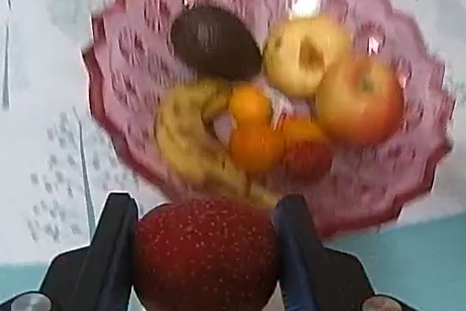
Is the yellow apple at column 307, row 55 sitting left or right of the red strawberry-like fruit at column 205, row 263 in the photo? right
Find the avocado in the image. Is the red apple at column 359, row 97 to the right or left of it? right
Direction in the image for moving the avocado to the red apple at column 359, row 97? Answer up or down. down
which direction does the banana need to be dragged to reach the yellow apple at column 307, row 55, right or left? right
What depth direction, closer to the camera or farther from it, takes the yellow apple at column 307, row 55 to the red strawberry-like fruit at column 205, row 263? closer
In the wrist camera image, which vertical direction is the banana from the avocado? Reply with down or up. down
To get the red strawberry-like fruit at column 205, row 263 over to the avocado, would it have to move closer to the camera or farther from the camera? farther
Tell me whether the red strawberry-like fruit at column 205, row 263 has to head closer to the camera or farther from the camera to reach the red apple at column 359, row 97. farther
